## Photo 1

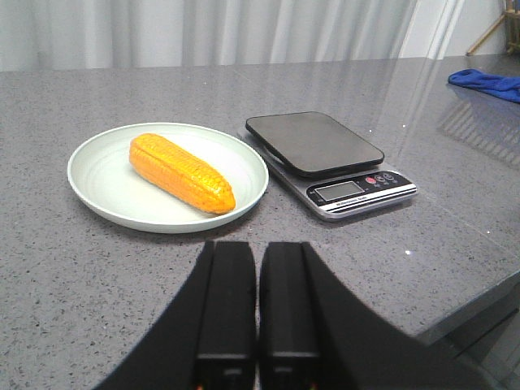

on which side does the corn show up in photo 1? left
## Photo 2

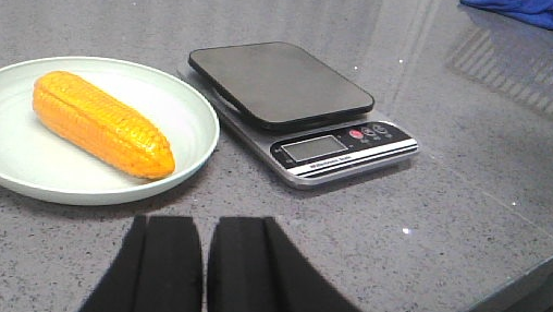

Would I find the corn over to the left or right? left
